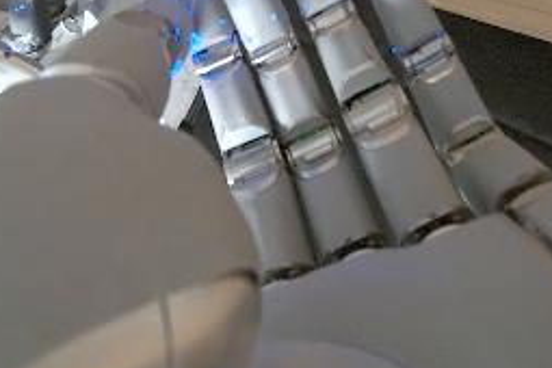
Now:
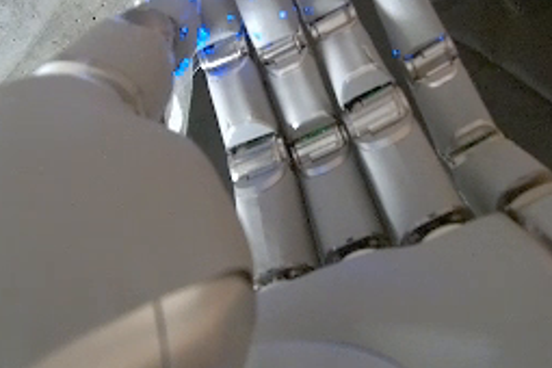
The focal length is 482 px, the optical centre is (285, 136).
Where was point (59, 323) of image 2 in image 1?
on the gripper
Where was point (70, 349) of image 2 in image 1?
on the gripper
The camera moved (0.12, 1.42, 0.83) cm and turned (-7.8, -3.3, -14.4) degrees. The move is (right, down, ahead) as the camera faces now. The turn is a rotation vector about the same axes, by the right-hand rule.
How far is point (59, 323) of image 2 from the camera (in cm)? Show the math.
Same point in image 1: it moves with the camera, so can't triangulate
Depth ≈ 4.3 cm
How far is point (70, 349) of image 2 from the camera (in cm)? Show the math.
Same point in image 1: it moves with the camera, so can't triangulate
Depth ≈ 4.3 cm
